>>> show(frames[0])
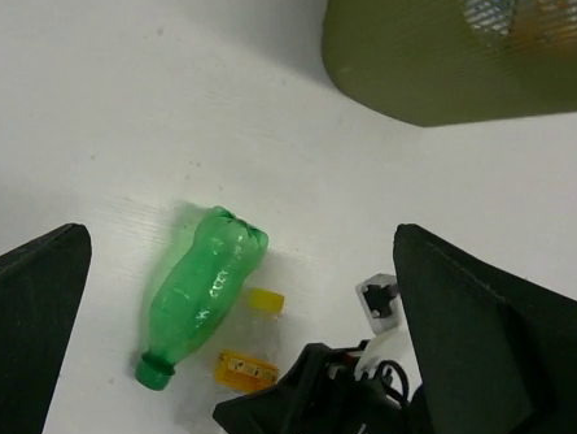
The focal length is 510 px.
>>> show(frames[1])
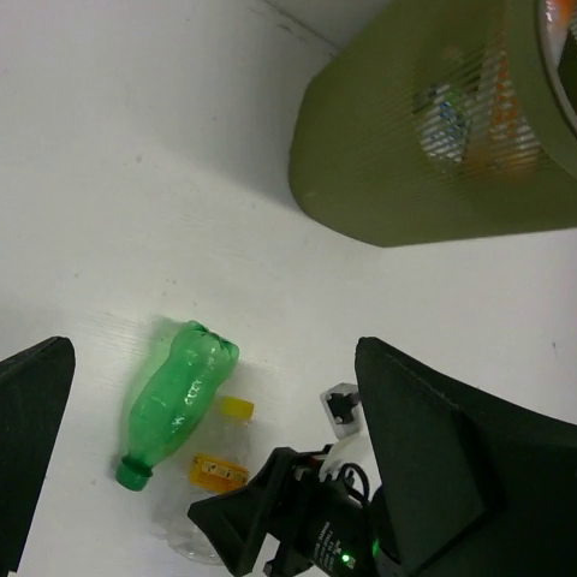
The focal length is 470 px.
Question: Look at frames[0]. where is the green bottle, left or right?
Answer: left

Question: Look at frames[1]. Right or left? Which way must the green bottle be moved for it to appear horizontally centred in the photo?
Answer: right

